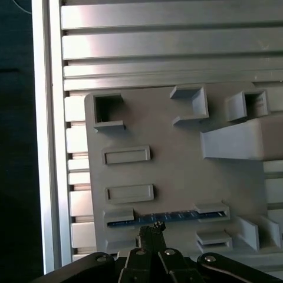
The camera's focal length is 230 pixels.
Depth to the grey holder plate at (184, 177), please. Answer in millimeters. 290 mm
How much extra depth does the spot at (42, 73) have over the spot at (242, 136), in millimeters? 119 mm
Find the distance between the grey holder plate at (184, 177) and the spot at (51, 178). Answer in millimeters. 166 mm
How far is it from the spot at (10, 94) over to the spot at (242, 136), in millimeters? 1194 mm
How far do you reckon the spot at (276, 211) is from the spot at (218, 54), in millimeters? 218 mm
